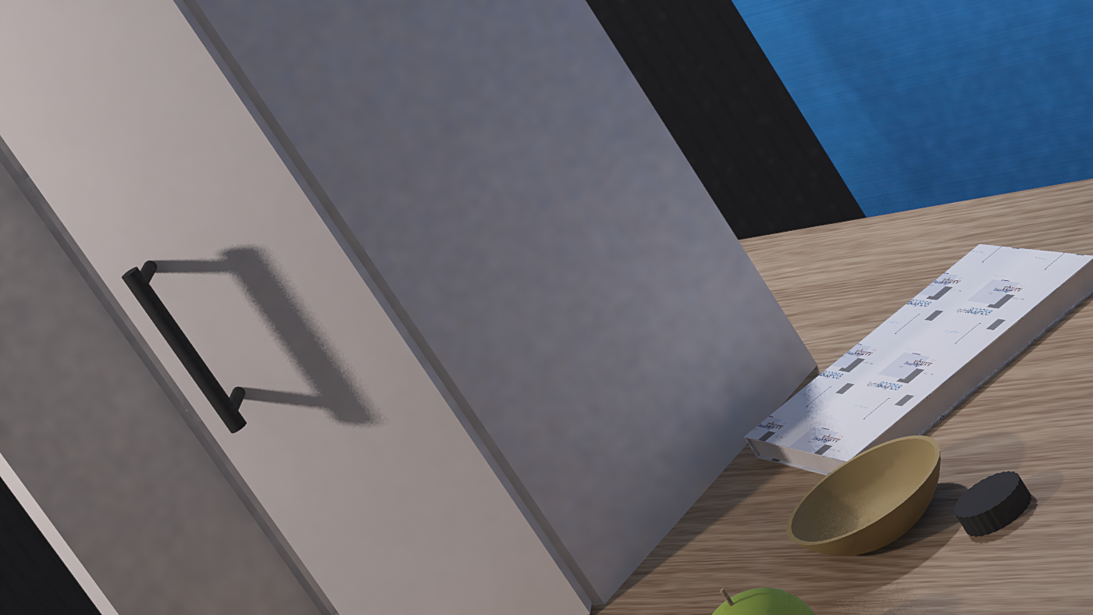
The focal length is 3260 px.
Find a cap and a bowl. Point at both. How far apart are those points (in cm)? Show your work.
Cap: pixel (992, 503), depth ~ 172.3 cm
Bowl: pixel (868, 499), depth ~ 183.5 cm
Difference across the image ~ 5.5 cm
Depth difference = 183.5 - 172.3 = 11.2 cm
Straight-line distance = sqrt(difference across the image**2 + depth difference**2) = sqrt(5.5**2 + 11.2**2) = 12.5 cm
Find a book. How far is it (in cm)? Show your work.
Position in the image: (926, 357)
Edge pixels: (794, 467), (1057, 252)
Size in pixels = sqrt((1057 - 794)**2 + (467 - 252)**2) = 340 px
True size ~ 20.5 cm
Depth = focal length * true size / size in pixels = 3260 * 20.5 / 340 = 196.6 cm
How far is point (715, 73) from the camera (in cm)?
477.2
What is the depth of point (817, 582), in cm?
179.6
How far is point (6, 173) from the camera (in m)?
2.044
